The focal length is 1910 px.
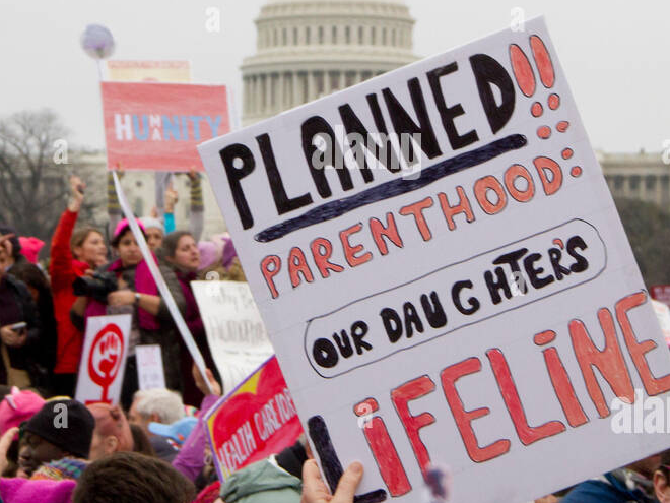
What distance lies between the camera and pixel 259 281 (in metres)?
3.92

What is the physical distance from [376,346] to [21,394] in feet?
9.27

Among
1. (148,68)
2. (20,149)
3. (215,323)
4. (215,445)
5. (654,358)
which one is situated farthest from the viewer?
(20,149)

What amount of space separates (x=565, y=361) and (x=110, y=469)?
970 millimetres

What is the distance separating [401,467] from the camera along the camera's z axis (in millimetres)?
3840

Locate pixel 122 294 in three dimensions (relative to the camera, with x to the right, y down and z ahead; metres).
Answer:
(-1.00, 0.20, 8.97)

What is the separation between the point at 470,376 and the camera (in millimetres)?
3907

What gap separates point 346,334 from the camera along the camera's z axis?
153 inches

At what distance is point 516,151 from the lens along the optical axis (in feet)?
12.9

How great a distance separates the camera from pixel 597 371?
389 centimetres

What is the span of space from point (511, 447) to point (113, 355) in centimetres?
514

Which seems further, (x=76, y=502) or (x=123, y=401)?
(x=123, y=401)

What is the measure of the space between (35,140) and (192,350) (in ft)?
221

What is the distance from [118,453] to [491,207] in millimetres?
963

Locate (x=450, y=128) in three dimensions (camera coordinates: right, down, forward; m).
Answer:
(0.24, -0.26, 3.96)

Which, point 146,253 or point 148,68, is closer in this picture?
point 146,253

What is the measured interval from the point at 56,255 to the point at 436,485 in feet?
26.1

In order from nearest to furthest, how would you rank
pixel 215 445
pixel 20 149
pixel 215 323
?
pixel 215 445 < pixel 215 323 < pixel 20 149

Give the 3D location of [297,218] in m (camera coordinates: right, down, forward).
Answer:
(-0.08, -0.07, 3.93)

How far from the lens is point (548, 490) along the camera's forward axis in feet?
12.6

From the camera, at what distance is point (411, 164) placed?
13.0ft

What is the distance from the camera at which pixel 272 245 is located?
393 centimetres

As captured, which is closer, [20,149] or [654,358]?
[654,358]
